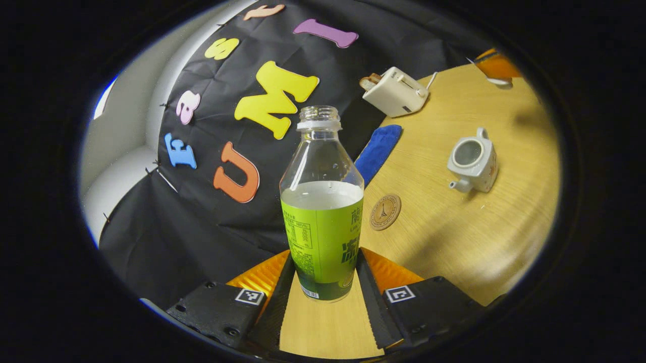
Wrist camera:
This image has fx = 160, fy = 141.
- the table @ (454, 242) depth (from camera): 151mm
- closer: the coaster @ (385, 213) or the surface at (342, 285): the surface at (342, 285)
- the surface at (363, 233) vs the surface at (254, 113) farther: the surface at (254, 113)
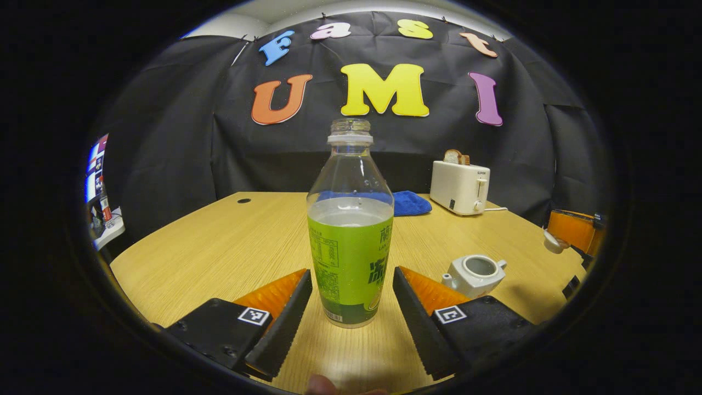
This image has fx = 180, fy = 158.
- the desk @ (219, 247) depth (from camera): 261mm
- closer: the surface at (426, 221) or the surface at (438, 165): the surface at (426, 221)
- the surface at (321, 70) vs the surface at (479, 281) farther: the surface at (321, 70)
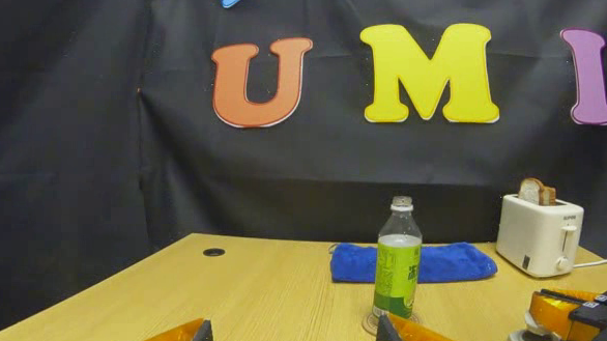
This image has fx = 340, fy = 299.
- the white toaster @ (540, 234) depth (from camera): 501mm
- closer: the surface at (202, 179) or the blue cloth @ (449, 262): the blue cloth @ (449, 262)
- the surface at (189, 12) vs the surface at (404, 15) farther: the surface at (189, 12)
